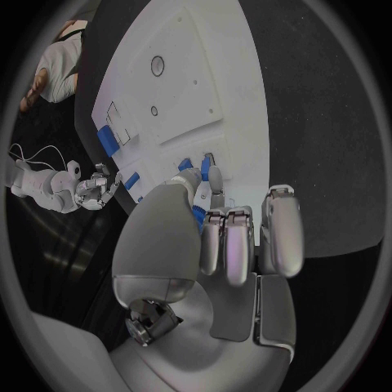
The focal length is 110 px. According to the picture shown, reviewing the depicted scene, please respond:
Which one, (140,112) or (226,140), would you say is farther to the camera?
(140,112)

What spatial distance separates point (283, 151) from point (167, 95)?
0.154m

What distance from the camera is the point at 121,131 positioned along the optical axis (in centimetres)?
16.9

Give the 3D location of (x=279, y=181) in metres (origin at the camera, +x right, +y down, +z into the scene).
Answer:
(0.114, -0.017, 0.129)

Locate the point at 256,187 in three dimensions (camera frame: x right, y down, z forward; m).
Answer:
(0.086, -0.011, 0.147)

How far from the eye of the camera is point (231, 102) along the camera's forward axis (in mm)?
99

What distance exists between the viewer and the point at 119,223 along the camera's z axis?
3.472ft

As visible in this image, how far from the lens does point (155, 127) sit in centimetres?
14.6

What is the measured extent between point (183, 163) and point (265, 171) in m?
0.114

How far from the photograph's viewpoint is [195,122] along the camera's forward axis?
121mm

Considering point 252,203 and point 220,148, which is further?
point 252,203

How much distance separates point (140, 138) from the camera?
183mm

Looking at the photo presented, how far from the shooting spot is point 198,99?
0.342ft

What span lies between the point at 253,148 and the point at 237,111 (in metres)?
0.041

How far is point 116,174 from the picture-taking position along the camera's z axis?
335 mm

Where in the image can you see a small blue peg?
[199, 216]

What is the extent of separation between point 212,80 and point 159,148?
125mm
